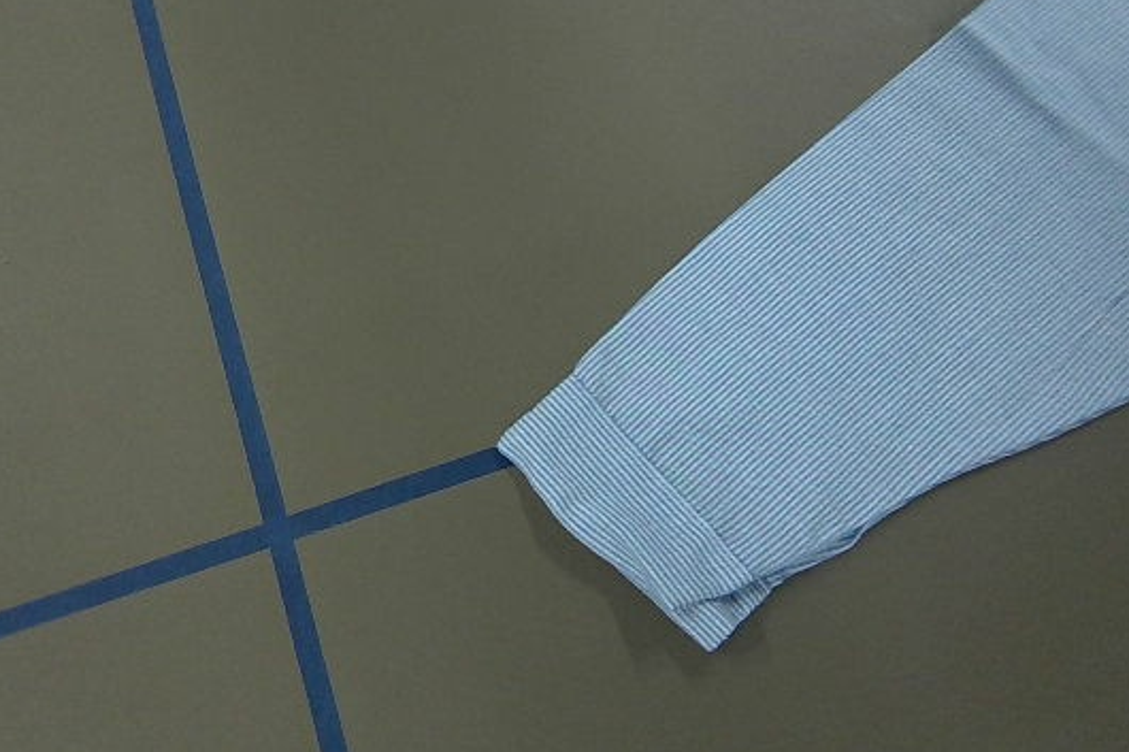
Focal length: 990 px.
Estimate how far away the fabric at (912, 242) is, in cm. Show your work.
Actual span ≈ 15.6 cm
Edges: (825, 139), (1069, 429)
Apparent span = √((1069 - 825)² + (429 - 139)²) = 379 px
Depth = focal length · actual span / apparent span = 990 · 15.6 / 379 = 40.7 cm
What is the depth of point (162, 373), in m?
0.423
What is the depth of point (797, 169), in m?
0.439
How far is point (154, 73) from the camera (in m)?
0.462
